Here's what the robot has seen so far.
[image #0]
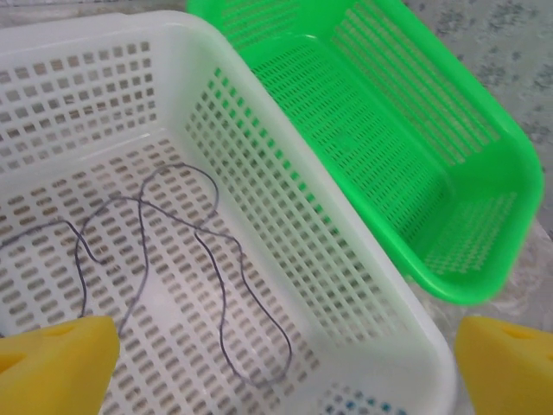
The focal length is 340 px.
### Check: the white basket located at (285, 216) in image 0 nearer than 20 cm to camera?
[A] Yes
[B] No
B

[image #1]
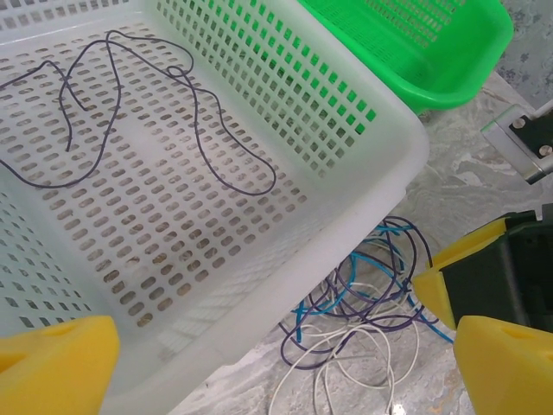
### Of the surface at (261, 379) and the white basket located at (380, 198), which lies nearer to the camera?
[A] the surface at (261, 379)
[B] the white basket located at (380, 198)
B

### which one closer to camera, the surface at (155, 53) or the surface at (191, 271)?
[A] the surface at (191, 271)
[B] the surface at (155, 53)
A

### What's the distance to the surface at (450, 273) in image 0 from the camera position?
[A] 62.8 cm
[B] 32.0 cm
B

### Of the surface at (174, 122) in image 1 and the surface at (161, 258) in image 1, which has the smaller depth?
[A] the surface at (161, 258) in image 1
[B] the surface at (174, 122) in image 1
A

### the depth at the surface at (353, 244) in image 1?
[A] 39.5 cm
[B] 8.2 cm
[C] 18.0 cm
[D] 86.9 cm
C

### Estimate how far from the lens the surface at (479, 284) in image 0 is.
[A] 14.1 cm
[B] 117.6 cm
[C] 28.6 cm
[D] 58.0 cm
C

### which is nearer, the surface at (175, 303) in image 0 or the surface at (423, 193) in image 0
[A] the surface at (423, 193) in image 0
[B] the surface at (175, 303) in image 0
B

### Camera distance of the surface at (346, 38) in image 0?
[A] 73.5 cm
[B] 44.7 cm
B

